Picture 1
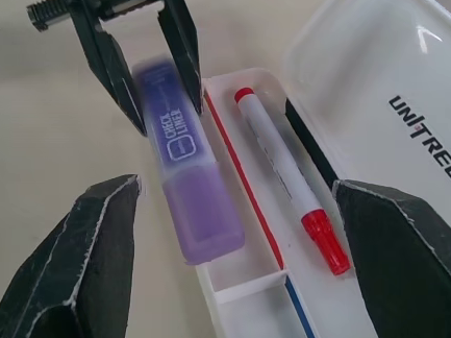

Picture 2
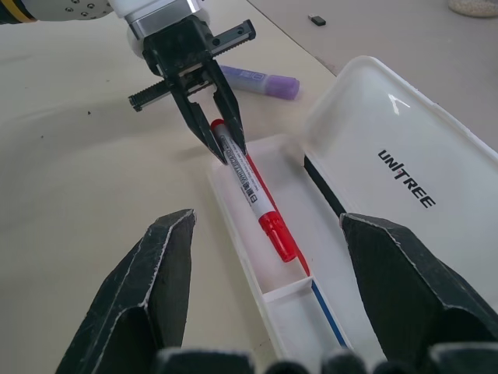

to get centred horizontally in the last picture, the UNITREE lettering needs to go left.
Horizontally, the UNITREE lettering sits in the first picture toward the right.
